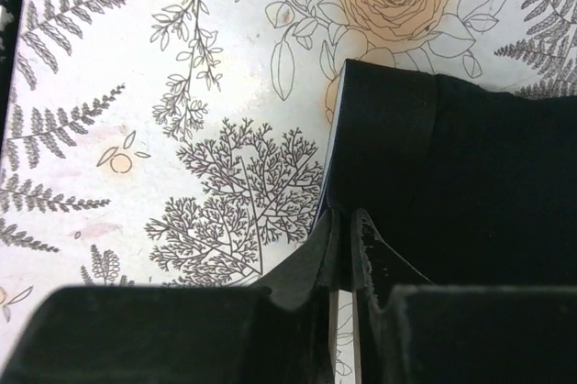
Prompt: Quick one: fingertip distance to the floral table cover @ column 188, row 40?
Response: Roughly 8.3 cm.

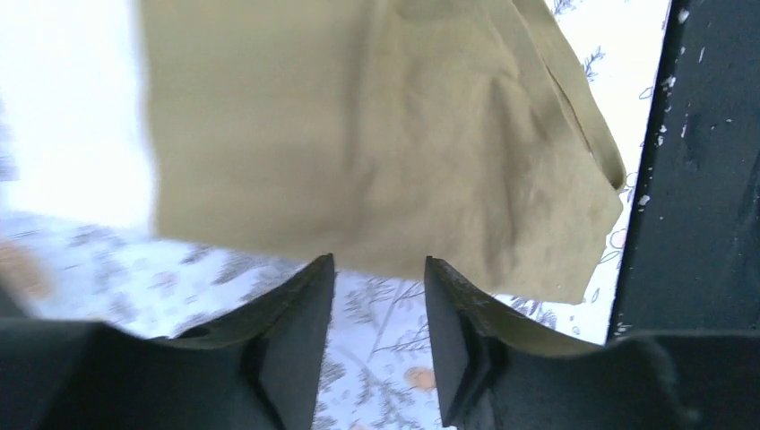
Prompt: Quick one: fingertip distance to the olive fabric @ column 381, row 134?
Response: Roughly 5.8 cm.

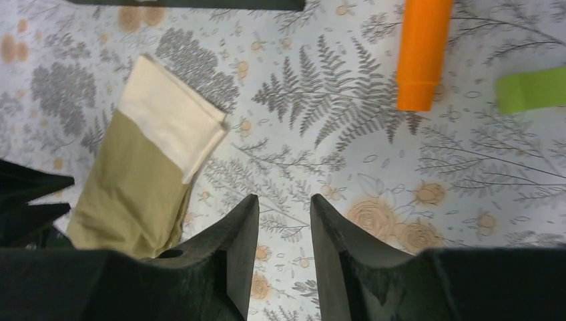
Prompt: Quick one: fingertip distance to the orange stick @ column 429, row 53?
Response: Roughly 15.0 cm.

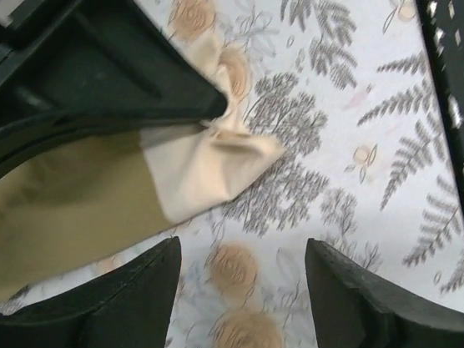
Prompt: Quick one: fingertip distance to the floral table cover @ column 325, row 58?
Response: Roughly 11.0 cm.

